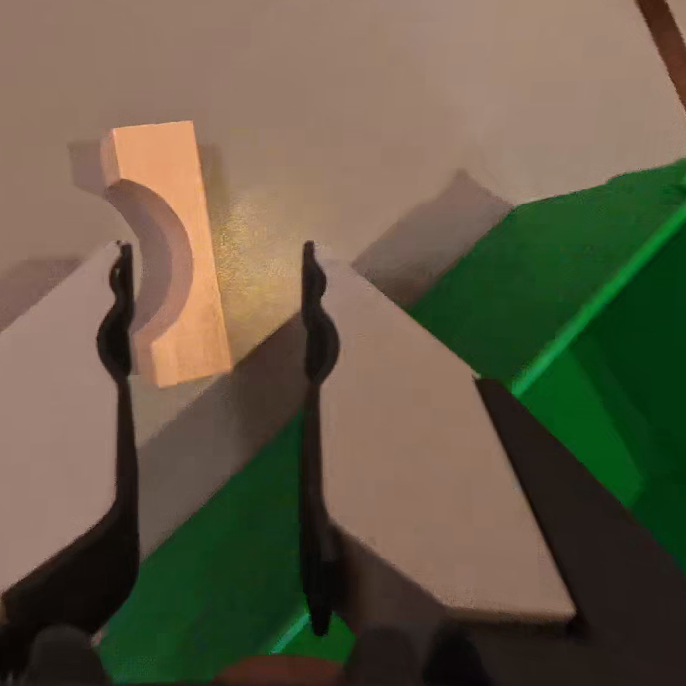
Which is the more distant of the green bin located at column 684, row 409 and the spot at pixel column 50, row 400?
green bin located at column 684, row 409

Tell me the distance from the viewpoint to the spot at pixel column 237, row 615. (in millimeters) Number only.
181

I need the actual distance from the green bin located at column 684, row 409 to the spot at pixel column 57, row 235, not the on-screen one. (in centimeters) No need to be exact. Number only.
32

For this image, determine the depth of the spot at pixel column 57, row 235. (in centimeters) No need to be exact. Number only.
21

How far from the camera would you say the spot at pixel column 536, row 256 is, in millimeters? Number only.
266

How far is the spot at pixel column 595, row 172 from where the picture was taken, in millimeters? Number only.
355

